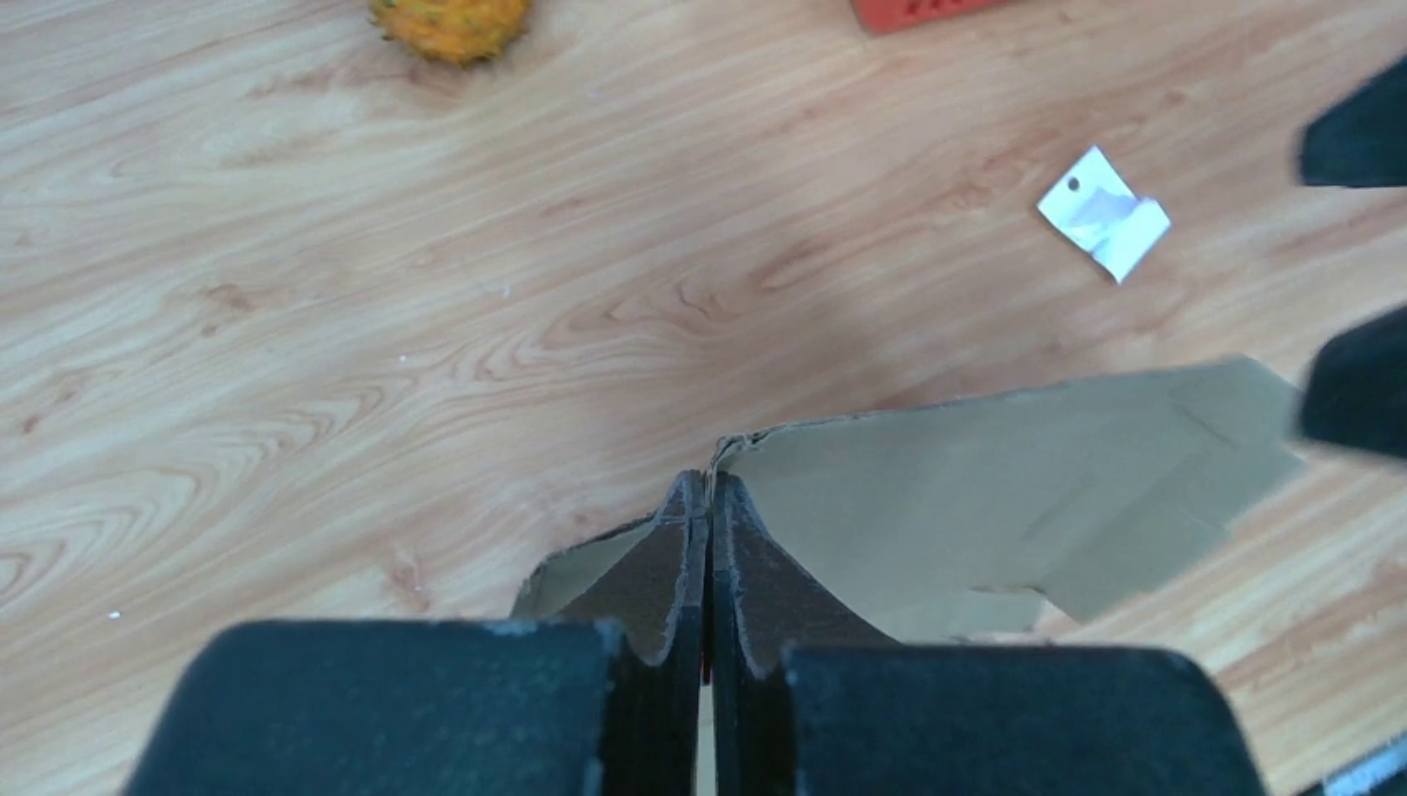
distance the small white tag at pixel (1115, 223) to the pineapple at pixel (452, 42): 38 cm
